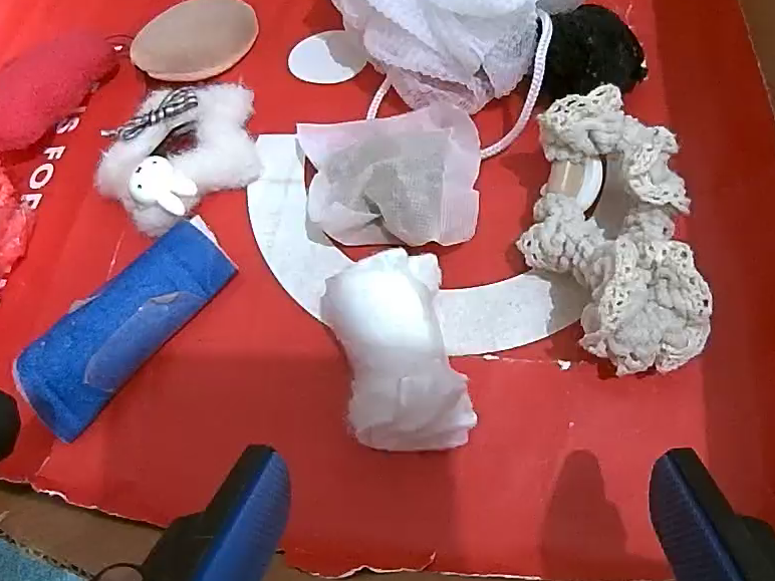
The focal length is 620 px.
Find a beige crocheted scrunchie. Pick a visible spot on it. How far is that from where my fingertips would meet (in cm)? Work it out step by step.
Where the fingertips would meet: pixel (470, 467), depth ≈ 12.9 cm
Beige crocheted scrunchie: pixel (622, 239), depth ≈ 14.6 cm
Ahead = object depth − fingertip depth = 14.6 − 12.9 = 1.7 cm
Right of the fingertips ≈ 3.7 cm
Down from the fingertips ≈ -5.0 cm
Distance = √(ahead² + right² + down²) = √(1.7² + 3.7² + (-5.0)²) = 6.4 cm
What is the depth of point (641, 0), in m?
0.231
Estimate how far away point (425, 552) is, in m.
0.143
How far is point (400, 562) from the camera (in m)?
0.142
